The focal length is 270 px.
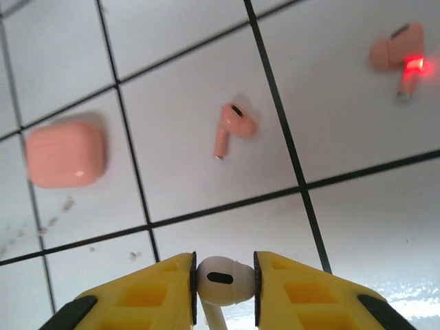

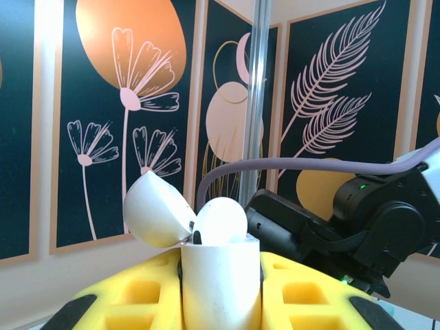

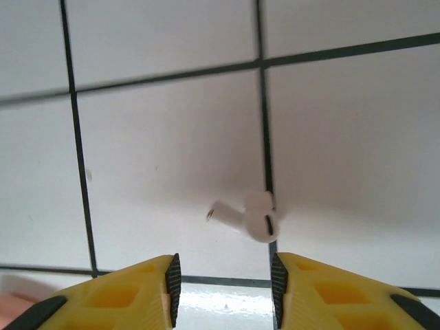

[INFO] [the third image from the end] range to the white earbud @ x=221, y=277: 3 in
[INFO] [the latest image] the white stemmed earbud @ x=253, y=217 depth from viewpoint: 5 in
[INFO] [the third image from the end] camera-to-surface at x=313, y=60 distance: 6 in
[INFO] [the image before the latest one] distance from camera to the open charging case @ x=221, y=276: 3 in
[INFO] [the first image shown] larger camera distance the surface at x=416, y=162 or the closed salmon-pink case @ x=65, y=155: The closed salmon-pink case @ x=65, y=155
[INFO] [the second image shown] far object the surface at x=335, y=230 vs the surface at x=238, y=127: The surface at x=238, y=127
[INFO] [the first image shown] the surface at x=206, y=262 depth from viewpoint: 4 in
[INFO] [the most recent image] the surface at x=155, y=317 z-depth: 3 in
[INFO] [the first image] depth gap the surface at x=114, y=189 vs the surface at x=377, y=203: 2 in
